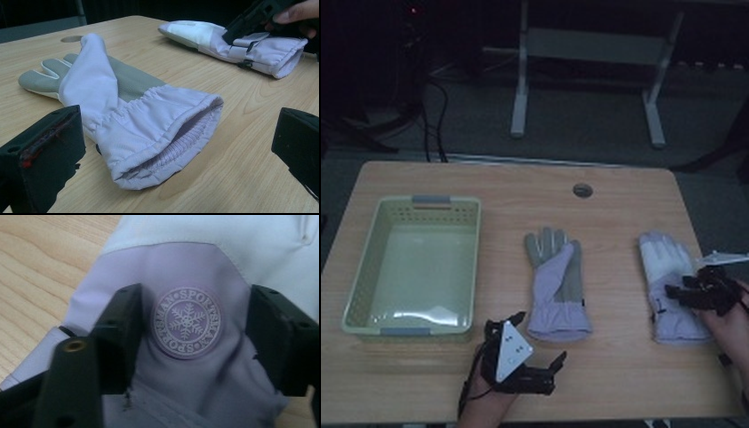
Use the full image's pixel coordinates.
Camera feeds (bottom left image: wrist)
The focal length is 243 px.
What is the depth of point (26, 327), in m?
0.130
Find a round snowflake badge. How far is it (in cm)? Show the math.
Pixel: (186, 322)
Edge pixels: (186, 288), (186, 359)
Apparent span = 359 - 288 = 71 px
Real span: about 2.8 cm
Depth = focal length * real span / apparent span = 243 * 2.8 / 71 = 9.6 cm
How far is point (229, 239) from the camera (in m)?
0.116
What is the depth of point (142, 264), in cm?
10.8
